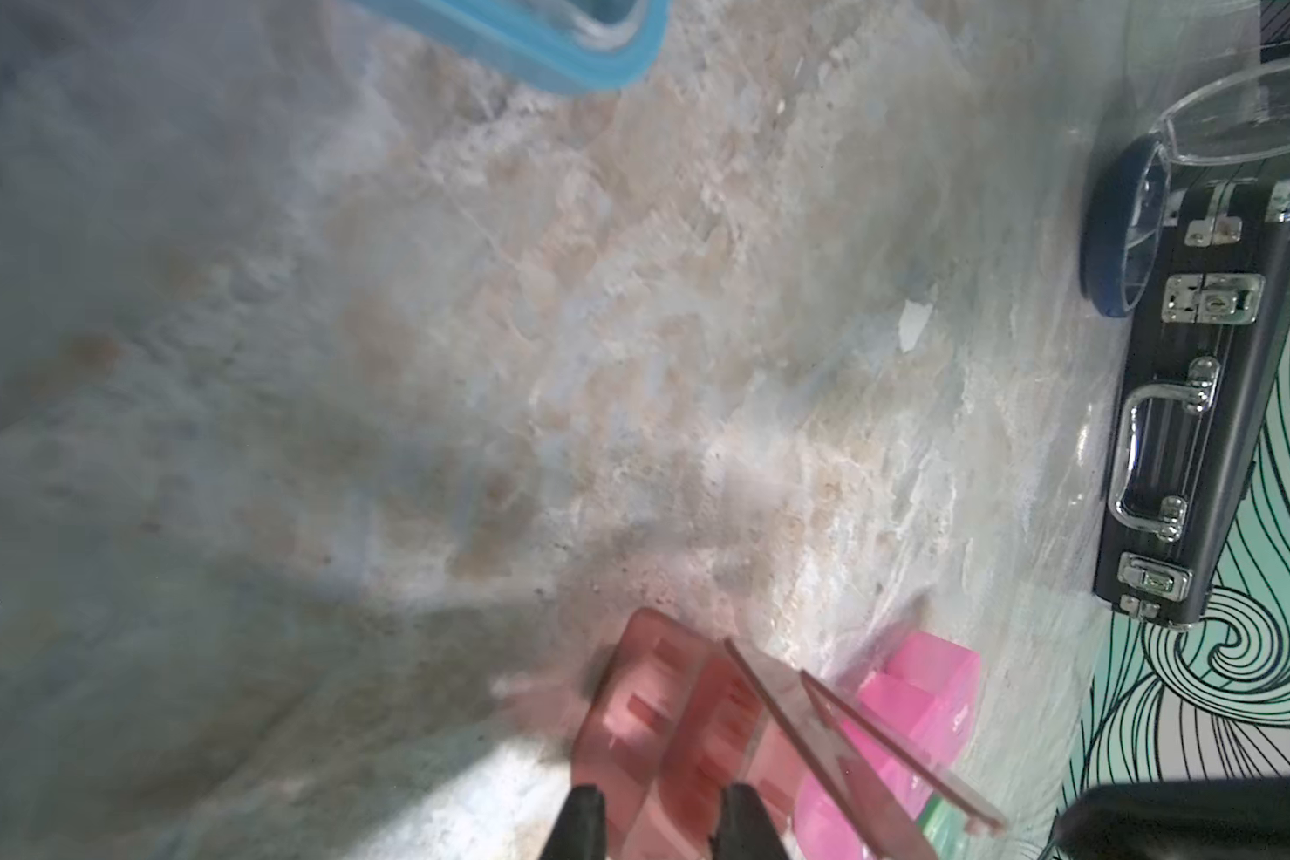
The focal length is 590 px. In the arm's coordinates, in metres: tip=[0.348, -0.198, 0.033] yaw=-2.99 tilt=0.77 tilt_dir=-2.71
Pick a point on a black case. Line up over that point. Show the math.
Black case: pixel (1238, 228)
Where the gripper would land: (632, 775)
Gap right in the picture ~ 0.399 m
Gap up in the picture ~ 0.105 m
Picture right, in the arm's axes = (cos(yaw), sin(yaw)) = (cos(-2.99), sin(-2.99)) = (-0.989, -0.151)
Picture up, in the arm's axes = (-sin(yaw), cos(yaw)) = (0.151, -0.989)
Move = gap right * picture right + gap up * picture up = 0.399 * (-0.989, -0.151) + 0.105 * (0.151, -0.989) = (-0.379, -0.164) m
Goal = tip + move = (0.348, -0.198) + (-0.379, -0.164) = (-0.031, -0.362) m
Length of the move = sqrt((-0.379)**2 + (-0.164)**2) = 0.413 m
Lined up already (within 0.02 m)? 0.413 >= 0.02, so no
